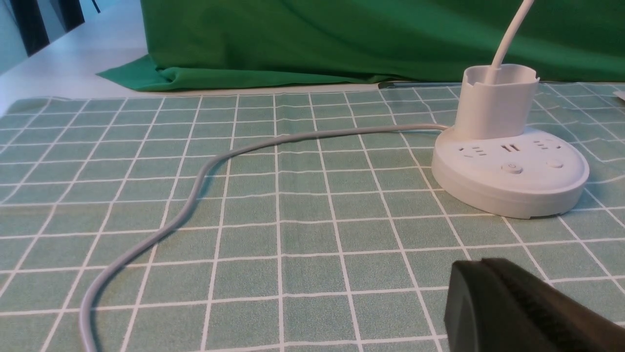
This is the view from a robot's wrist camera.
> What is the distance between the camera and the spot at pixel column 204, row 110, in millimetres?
About 567 mm
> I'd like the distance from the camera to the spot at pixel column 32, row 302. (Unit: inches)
About 11.9 in
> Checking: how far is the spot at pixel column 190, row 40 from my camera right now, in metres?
About 0.620 m
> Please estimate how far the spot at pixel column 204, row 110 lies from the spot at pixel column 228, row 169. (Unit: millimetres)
About 153 mm
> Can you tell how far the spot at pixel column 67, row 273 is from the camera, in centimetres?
About 32.6 cm
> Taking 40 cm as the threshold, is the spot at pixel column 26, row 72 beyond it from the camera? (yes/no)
Yes
